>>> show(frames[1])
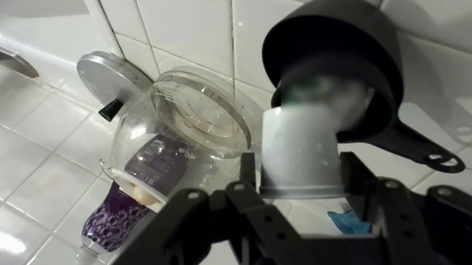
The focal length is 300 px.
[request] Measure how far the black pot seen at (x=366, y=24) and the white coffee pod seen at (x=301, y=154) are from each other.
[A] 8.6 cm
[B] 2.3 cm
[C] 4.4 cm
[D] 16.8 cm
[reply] A
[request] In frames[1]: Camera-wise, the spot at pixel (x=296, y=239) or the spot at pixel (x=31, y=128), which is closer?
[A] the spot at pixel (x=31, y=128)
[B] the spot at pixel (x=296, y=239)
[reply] B
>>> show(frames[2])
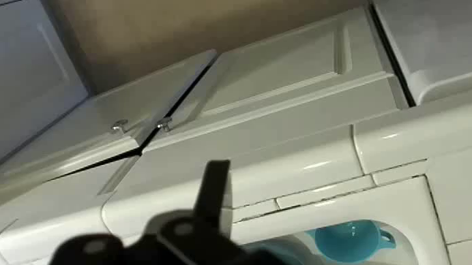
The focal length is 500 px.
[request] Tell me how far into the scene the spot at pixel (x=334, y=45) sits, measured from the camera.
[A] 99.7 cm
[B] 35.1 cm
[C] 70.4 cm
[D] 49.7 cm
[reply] A
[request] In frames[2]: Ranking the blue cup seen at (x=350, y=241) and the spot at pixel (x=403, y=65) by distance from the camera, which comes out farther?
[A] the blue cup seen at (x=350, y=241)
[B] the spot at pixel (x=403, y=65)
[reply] A
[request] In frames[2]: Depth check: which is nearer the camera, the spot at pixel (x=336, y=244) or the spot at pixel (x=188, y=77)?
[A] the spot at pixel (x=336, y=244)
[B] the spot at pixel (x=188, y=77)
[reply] A
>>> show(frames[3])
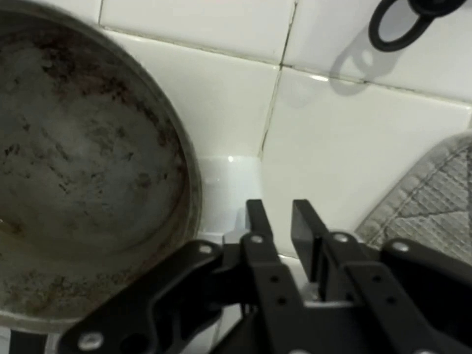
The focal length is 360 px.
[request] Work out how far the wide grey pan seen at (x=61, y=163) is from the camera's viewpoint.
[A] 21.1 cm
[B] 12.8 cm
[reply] A
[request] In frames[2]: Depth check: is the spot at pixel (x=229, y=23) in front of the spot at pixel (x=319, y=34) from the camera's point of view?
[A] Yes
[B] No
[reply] B
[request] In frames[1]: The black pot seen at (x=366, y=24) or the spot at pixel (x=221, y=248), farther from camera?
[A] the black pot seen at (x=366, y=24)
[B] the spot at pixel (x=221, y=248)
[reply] B
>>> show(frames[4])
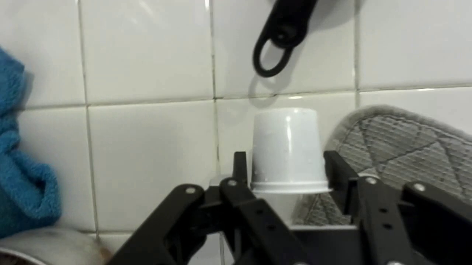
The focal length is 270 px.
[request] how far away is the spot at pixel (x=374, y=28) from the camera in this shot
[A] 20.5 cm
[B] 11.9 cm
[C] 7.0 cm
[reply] A
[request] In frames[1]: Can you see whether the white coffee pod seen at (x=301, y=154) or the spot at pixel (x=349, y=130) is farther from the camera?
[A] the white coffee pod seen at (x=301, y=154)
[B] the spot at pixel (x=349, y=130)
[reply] B
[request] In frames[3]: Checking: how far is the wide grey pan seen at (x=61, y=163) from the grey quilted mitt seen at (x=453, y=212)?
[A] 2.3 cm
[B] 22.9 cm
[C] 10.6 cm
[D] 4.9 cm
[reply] B
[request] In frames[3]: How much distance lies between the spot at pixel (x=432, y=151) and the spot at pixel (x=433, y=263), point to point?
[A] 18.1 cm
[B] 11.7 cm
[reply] B
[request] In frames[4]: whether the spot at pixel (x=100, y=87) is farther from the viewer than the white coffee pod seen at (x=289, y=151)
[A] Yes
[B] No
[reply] A
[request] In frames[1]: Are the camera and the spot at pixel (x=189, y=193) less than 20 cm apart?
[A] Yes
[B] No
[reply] A
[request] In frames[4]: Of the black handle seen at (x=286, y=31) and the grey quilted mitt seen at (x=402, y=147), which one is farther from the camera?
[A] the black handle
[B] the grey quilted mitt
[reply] B
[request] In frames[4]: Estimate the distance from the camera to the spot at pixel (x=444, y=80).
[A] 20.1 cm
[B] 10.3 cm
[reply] A
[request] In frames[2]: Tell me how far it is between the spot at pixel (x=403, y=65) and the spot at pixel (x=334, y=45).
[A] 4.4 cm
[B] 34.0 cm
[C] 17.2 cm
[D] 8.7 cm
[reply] B
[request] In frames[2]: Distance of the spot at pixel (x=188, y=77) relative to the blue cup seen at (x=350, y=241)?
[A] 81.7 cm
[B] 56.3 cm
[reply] B
